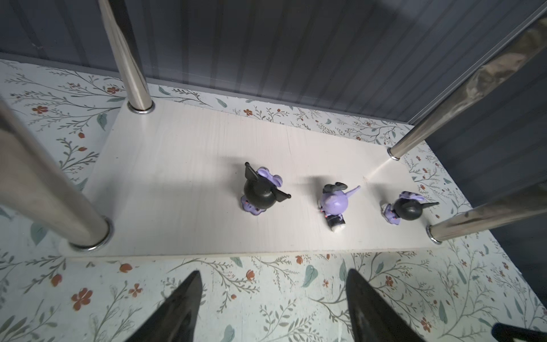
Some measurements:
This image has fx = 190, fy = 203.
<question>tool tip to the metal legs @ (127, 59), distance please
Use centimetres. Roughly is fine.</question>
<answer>Around 24 centimetres</answer>
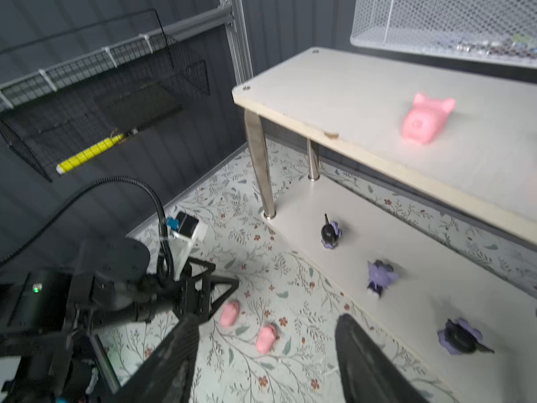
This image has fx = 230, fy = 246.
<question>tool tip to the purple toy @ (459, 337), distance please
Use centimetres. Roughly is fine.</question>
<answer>Around 36 centimetres</answer>
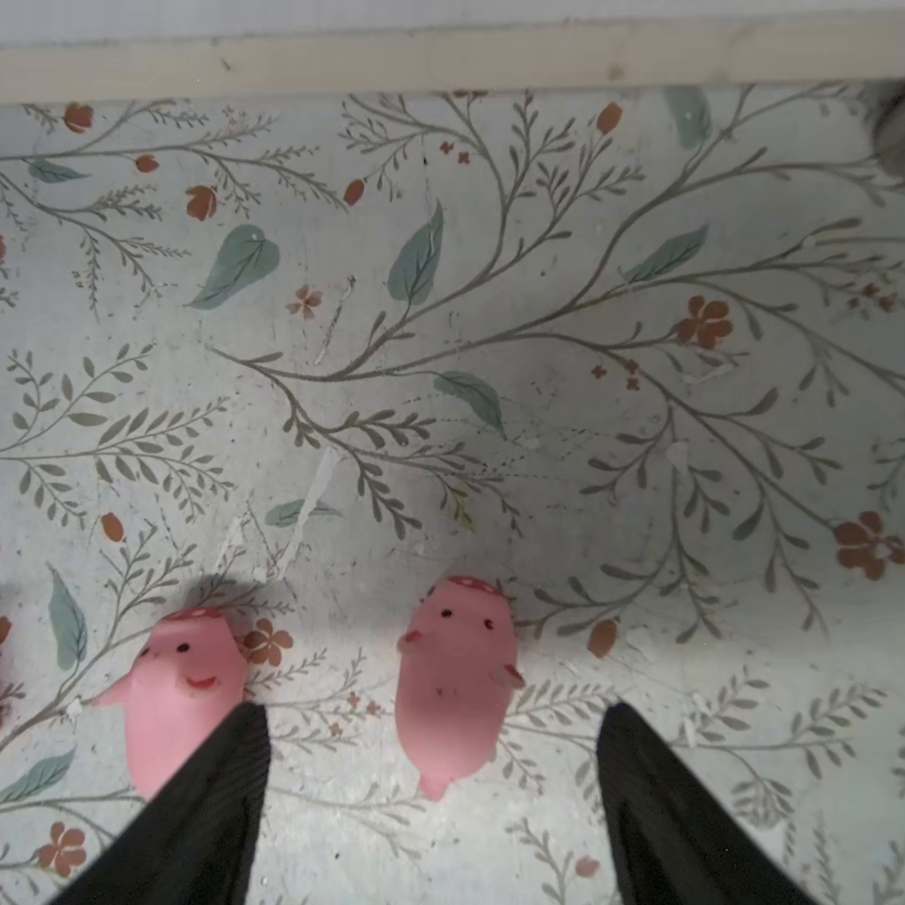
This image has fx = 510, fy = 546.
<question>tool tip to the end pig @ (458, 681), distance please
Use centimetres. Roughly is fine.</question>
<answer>Around 3 centimetres</answer>
